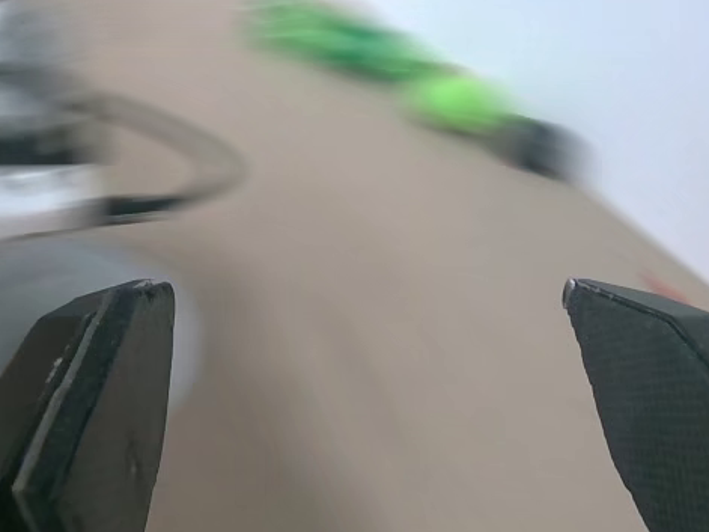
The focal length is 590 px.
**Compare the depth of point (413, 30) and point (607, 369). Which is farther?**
Point (413, 30).

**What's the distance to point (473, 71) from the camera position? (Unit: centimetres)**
71.3cm.

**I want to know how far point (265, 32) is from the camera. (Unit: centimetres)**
71.2cm.

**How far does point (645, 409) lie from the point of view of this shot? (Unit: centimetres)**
8.3cm.

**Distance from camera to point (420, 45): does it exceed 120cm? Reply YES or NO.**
NO.

